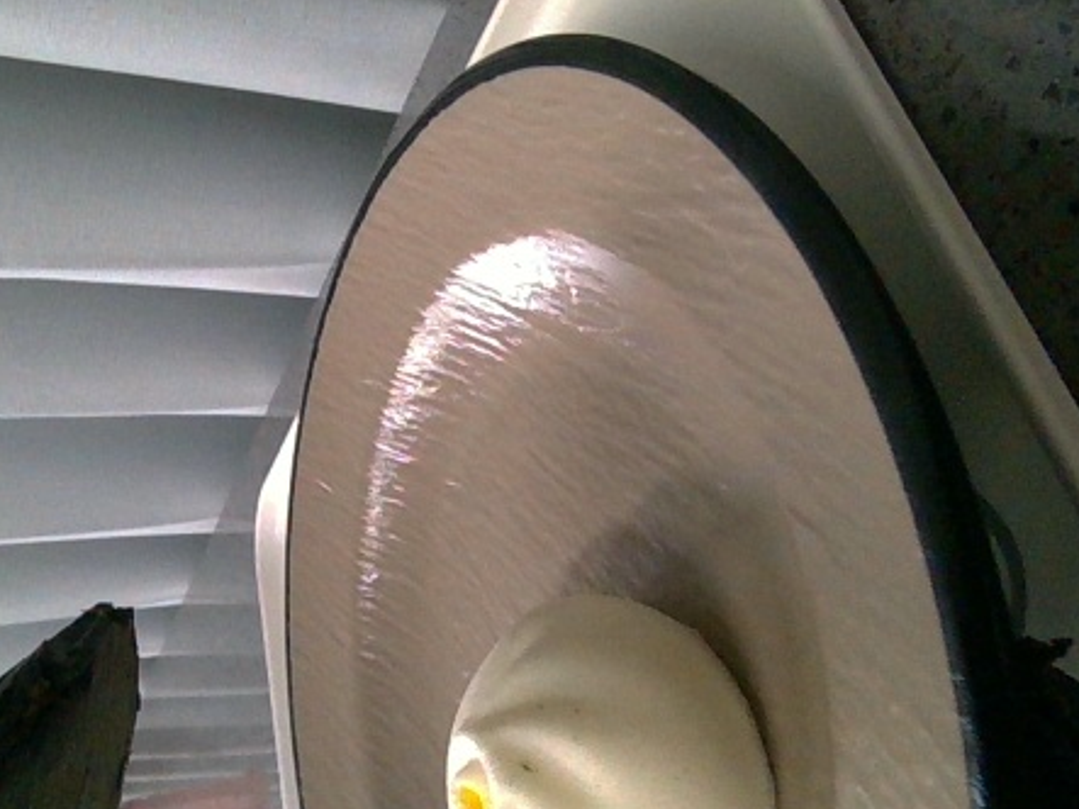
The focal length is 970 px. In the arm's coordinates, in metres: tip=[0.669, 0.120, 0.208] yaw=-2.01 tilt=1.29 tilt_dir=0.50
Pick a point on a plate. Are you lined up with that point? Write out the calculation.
Plate: pixel (617, 366)
Spot straight below the gripper: (1013, 613)
Gap right in the image ≈ -0.055 m
Gap up in the image ≈ 0.037 m
Image right, in the arm's axes = (cos(yaw), sin(yaw)) = (cos(-2.01), sin(-2.01)) = (-0.425, -0.905)
Image up, in the arm's axes = (-sin(yaw), cos(yaw)) = (0.905, -0.425)
Move = gap right · image right + gap up · image up = -0.055 · (-0.425, -0.905) + 0.037 · (0.905, -0.425) = (0.057, 0.034) m
New position = tip + move = (0.669, 0.120) + (0.057, 0.034) = (0.726, 0.154) m
Length of the move = √(0.057² + 0.034²) = 0.066 m
Lined up (within 0.02 m)? 0.066 ≥ 0.02, so no
